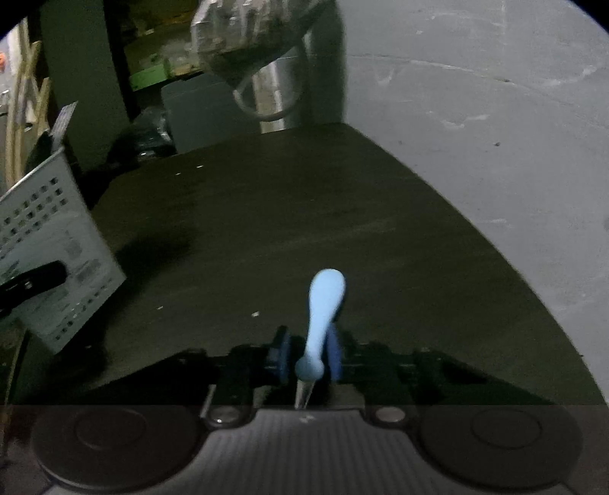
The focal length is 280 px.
The nearer to the camera, of the light blue handle at (324, 308) and the dark tabletop at (343, 213), is the light blue handle.
Relative to the camera, the spot at (318, 128) sits at a depth of 50.8cm.
From the viewpoint of this photo, the spot at (506, 261) is 20.8cm away.
The photo places the spot at (402, 300) at a depth of 19.4cm.
Out of the spot at (168, 127) and the spot at (141, 219), the one further from the camera is the spot at (168, 127).
From the viewpoint of this photo, the spot at (252, 39) is 34.0cm away.
In camera coordinates, the spot at (305, 332) has a depth of 18.3cm.
A string stretched from the spot at (252, 39) to the light blue handle at (324, 308) would measure 43.8cm.
